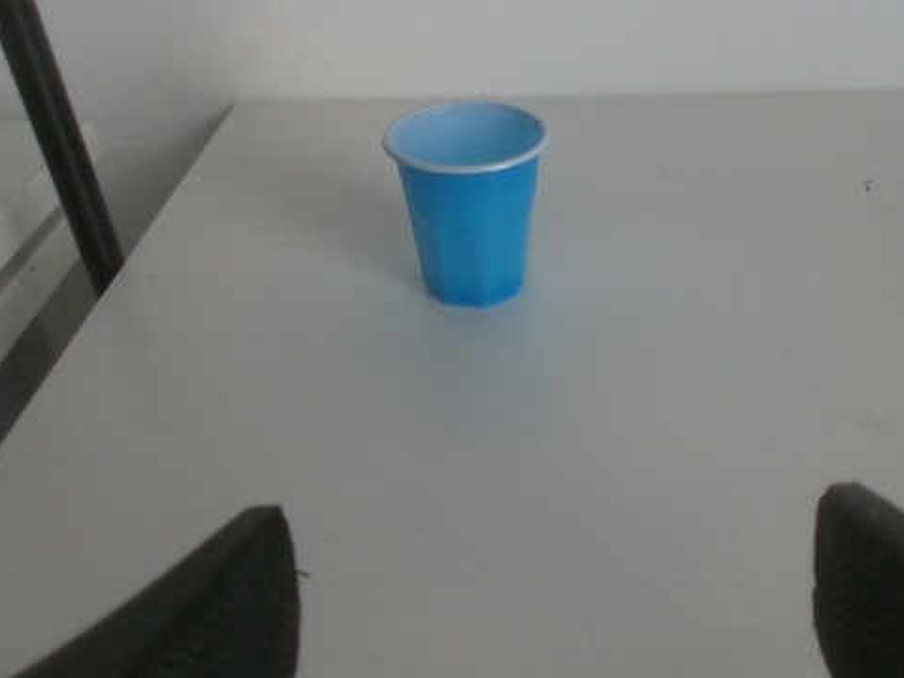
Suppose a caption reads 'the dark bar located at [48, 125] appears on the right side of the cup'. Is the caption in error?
Yes
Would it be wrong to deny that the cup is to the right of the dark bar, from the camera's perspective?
Yes
